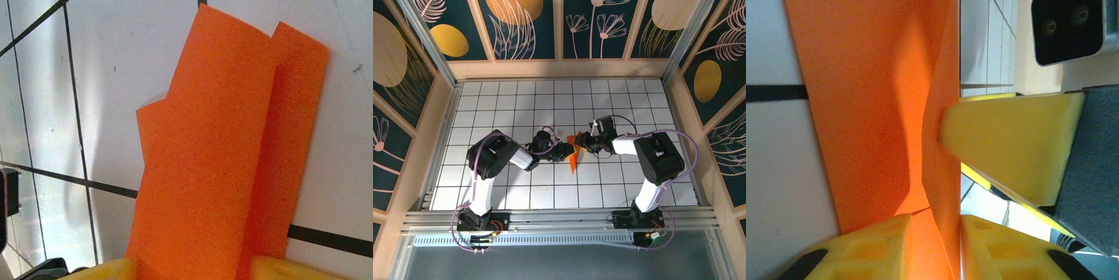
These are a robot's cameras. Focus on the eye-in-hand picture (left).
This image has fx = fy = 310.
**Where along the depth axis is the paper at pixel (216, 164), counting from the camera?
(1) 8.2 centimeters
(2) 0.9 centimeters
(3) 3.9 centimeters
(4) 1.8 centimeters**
(1)

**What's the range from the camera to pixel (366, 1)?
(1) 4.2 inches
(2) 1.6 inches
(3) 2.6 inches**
(3)

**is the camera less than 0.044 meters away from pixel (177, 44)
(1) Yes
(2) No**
(2)

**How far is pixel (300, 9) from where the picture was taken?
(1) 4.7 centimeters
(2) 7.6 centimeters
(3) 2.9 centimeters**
(2)

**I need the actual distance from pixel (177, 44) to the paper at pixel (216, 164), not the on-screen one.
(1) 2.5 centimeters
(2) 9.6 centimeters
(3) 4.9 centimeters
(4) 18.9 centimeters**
(3)

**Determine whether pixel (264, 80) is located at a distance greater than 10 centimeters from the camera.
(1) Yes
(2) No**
(2)

